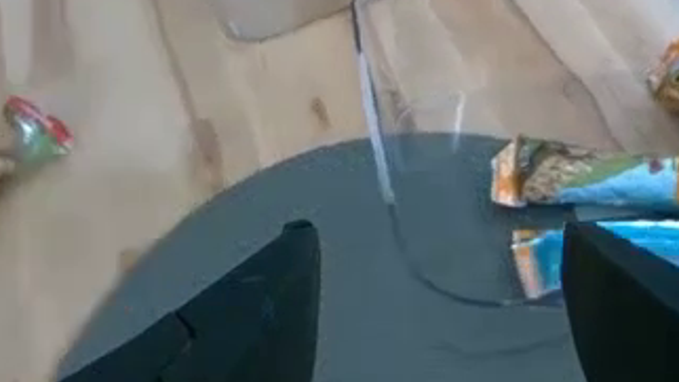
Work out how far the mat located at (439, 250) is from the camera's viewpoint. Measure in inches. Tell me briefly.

From where the picture was taken, the mat located at (439, 250) is about 13.8 inches away.

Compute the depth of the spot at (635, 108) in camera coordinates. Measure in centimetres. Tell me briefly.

The range from the camera to the spot at (635, 108) is 37.9 centimetres.

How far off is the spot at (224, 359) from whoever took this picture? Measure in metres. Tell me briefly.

The distance between the lens and the spot at (224, 359) is 0.066 metres.

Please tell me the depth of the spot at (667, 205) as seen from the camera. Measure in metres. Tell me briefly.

From the viewpoint of this photo, the spot at (667, 205) is 0.324 metres away.

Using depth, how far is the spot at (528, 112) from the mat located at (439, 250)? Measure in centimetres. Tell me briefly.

The Euclidean distance from the spot at (528, 112) to the mat located at (439, 250) measures 10.0 centimetres.

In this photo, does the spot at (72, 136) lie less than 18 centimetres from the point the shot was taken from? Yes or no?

no

